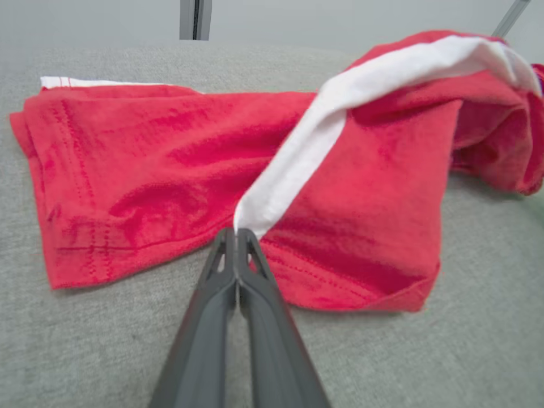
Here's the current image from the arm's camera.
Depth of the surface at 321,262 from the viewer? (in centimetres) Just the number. 12.0
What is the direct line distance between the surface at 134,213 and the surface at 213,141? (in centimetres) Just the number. 5.0
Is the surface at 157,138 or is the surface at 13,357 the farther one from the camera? surface at 157,138
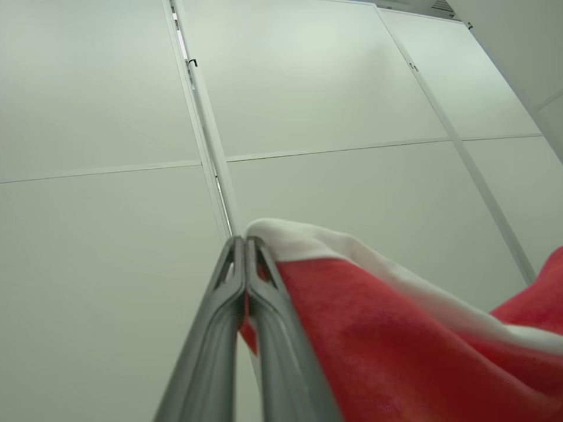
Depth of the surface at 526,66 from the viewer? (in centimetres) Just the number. 100.9
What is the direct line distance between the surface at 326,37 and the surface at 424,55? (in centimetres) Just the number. 35.8
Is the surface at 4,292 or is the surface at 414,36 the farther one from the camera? surface at 414,36
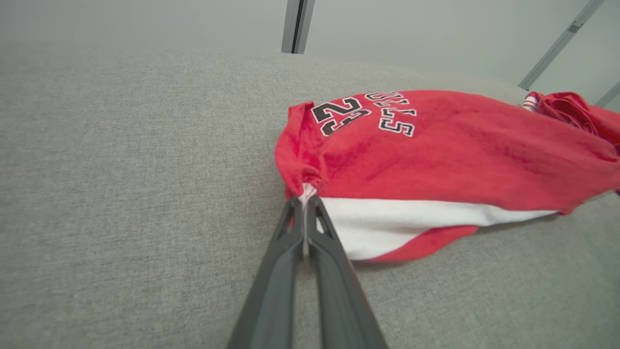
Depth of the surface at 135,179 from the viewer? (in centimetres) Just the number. 14.0
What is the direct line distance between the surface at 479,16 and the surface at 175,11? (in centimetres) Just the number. 85.9
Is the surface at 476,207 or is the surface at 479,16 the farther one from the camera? surface at 479,16
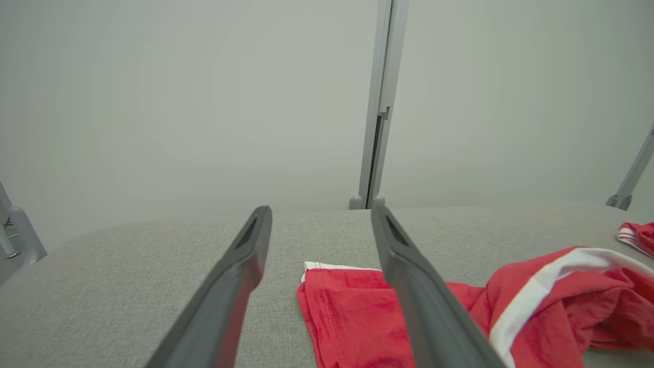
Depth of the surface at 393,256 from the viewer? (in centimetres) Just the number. 8.0
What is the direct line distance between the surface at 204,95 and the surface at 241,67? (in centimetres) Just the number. 11.7
